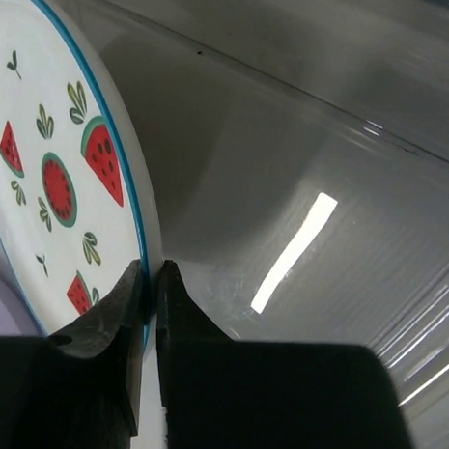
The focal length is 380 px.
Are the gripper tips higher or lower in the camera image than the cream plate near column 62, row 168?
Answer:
Lower
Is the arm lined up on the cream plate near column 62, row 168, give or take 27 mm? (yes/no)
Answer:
No
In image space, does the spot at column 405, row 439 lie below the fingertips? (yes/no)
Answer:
Yes
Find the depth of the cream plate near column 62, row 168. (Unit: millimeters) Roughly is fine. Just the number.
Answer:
189
